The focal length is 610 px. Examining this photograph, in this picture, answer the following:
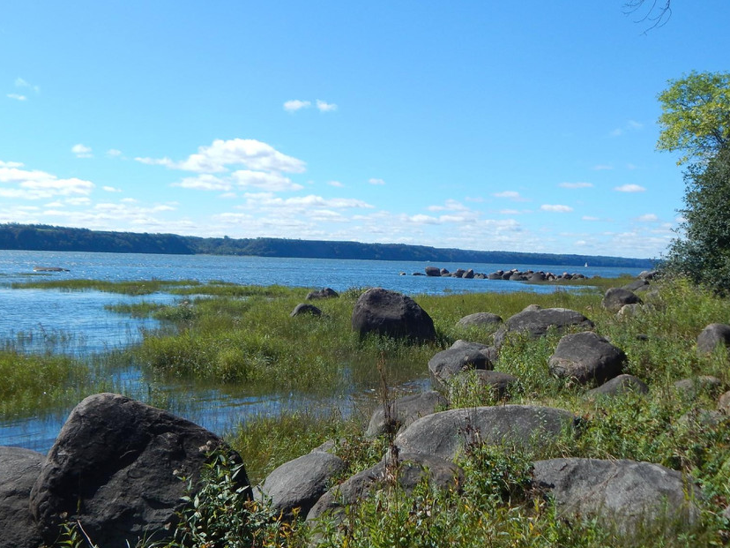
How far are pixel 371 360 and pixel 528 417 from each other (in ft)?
34.2

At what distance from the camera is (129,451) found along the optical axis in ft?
20.1

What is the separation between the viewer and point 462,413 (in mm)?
7300

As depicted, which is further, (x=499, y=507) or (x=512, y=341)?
(x=512, y=341)

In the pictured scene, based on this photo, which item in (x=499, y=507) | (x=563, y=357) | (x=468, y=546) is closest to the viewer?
(x=468, y=546)

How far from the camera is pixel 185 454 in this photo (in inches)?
246

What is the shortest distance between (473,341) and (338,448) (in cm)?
1323

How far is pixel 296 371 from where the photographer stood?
50.2ft

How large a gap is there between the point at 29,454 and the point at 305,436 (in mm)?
4166

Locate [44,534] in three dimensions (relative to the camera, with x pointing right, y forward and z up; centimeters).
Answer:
(-287, 572, -233)

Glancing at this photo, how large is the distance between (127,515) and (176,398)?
7.53 meters

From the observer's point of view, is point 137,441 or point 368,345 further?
point 368,345

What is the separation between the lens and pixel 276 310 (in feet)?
88.9

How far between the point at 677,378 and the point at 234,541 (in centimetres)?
834

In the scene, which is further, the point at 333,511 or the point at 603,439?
the point at 603,439

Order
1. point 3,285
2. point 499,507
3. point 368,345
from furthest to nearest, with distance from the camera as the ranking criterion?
point 3,285
point 368,345
point 499,507

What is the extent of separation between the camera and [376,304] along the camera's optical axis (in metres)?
19.9

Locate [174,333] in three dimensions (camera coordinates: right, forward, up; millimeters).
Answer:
(-6580, 21558, -2027)

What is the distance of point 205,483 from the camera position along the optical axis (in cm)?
549

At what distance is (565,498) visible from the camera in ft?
17.1

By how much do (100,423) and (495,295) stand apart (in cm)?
3046

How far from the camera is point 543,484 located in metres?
5.29

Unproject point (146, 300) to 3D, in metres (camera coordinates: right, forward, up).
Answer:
(-12.37, 35.44, -1.48)
